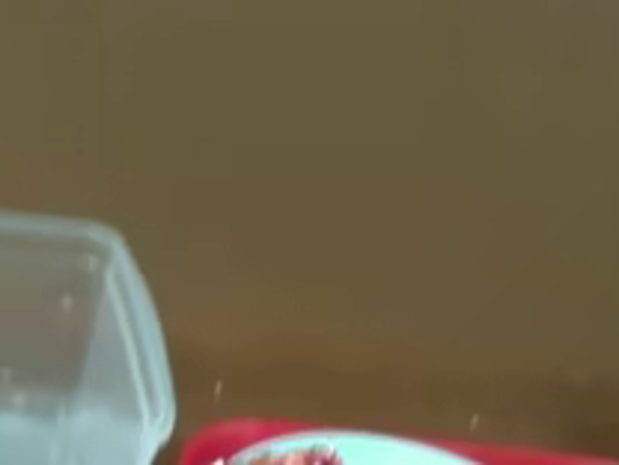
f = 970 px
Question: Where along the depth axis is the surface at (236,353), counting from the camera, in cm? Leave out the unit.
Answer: 59

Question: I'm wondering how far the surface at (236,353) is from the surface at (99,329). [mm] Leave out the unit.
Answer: 169

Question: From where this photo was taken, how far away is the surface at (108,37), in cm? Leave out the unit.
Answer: 57

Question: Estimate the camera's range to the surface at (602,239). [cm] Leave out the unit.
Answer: 68

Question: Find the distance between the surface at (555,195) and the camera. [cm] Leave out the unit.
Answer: 66

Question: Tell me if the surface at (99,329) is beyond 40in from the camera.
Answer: No

